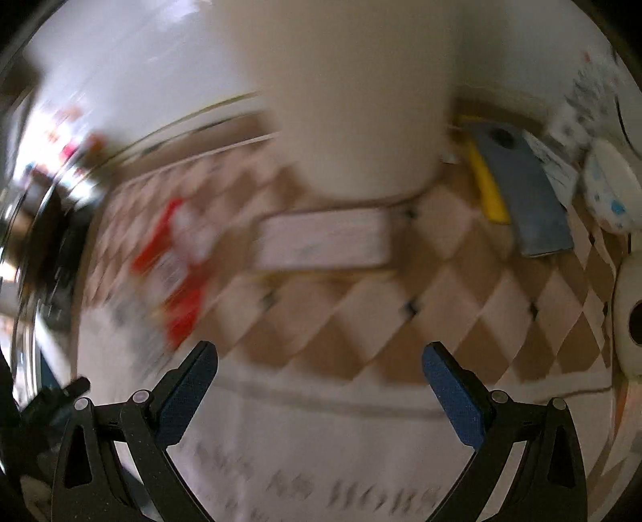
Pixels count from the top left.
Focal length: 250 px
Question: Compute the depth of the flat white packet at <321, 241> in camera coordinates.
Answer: 19.5 centimetres

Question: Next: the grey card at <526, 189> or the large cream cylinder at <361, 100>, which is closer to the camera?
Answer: the large cream cylinder

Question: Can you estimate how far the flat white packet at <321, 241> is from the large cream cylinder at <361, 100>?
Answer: 11.1 centimetres

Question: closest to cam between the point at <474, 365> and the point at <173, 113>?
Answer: the point at <474, 365>

